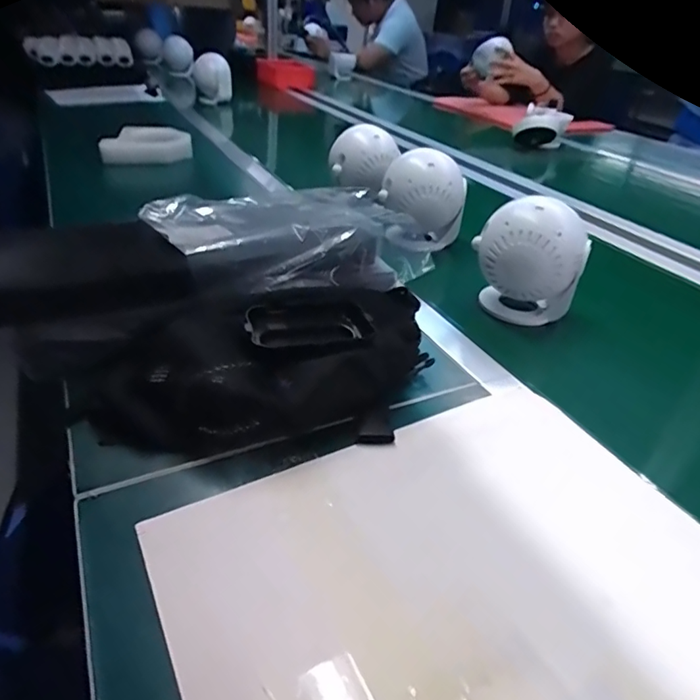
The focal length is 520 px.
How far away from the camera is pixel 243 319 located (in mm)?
433

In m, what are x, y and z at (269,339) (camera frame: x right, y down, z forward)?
(-0.070, -0.009, 0.446)

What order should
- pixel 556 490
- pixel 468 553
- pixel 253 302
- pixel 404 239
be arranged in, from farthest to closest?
1. pixel 404 239
2. pixel 253 302
3. pixel 556 490
4. pixel 468 553

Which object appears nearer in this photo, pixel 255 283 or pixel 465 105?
pixel 255 283

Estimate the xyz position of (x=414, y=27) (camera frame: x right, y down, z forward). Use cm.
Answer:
(29.4, -146.5, 234.9)

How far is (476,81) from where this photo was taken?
161.4cm

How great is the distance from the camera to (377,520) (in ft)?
1.178

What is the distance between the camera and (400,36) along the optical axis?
2293 millimetres

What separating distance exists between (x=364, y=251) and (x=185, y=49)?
167.3 cm

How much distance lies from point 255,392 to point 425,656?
214 mm

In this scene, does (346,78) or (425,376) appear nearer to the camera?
(425,376)

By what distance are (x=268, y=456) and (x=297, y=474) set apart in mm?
28

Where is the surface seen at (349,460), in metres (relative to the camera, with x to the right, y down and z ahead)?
(0.000, 0.085, 0.401)

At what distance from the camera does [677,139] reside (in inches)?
91.22

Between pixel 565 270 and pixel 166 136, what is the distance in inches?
32.61

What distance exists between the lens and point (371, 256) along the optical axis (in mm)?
531

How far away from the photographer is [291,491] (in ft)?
1.221

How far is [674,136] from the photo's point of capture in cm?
231.4

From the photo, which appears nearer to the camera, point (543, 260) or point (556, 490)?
point (556, 490)

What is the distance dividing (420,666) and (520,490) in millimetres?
151

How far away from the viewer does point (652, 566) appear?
0.342 metres

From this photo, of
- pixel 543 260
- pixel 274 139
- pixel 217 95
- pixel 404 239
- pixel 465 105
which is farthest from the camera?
pixel 274 139
